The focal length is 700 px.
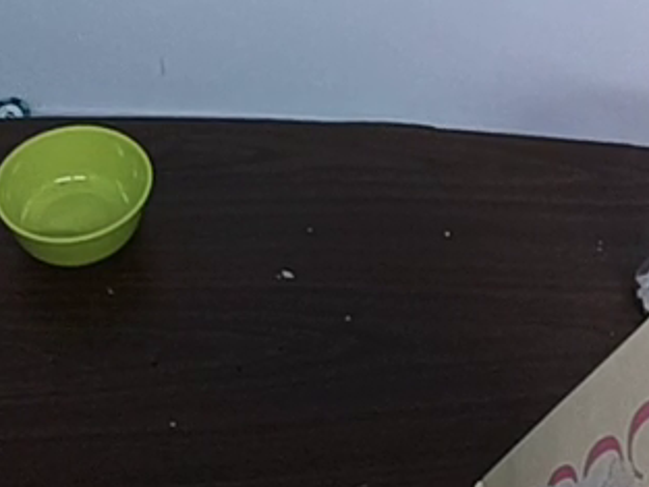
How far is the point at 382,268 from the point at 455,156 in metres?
0.159

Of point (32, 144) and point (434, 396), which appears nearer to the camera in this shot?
point (434, 396)

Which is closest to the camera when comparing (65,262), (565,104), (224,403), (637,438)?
(637,438)

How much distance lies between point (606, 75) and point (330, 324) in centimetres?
38.6

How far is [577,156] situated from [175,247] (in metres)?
0.399

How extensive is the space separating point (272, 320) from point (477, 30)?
1.041 ft

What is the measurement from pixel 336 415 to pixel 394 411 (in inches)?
1.52

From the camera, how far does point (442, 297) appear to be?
51.1 centimetres

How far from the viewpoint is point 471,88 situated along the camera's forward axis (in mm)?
640

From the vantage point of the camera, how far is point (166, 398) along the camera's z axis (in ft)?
1.398

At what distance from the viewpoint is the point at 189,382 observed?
435 mm

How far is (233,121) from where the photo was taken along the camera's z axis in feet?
1.998

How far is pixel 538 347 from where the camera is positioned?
0.492 meters

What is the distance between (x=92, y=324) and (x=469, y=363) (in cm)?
26.1

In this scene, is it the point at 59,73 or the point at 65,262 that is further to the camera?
the point at 59,73

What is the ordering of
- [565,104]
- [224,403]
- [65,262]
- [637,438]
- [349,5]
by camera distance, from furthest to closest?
[565,104]
[349,5]
[65,262]
[224,403]
[637,438]

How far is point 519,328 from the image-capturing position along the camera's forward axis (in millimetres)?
500

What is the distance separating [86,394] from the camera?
41.8 centimetres

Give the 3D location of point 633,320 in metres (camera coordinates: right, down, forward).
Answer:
(0.249, 0.062, 0.522)

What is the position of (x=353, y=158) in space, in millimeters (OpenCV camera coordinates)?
(24, -73, 599)

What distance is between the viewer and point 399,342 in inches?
18.81

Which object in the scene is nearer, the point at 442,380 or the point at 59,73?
the point at 442,380

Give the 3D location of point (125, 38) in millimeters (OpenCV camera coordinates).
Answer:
(-173, -173, 565)
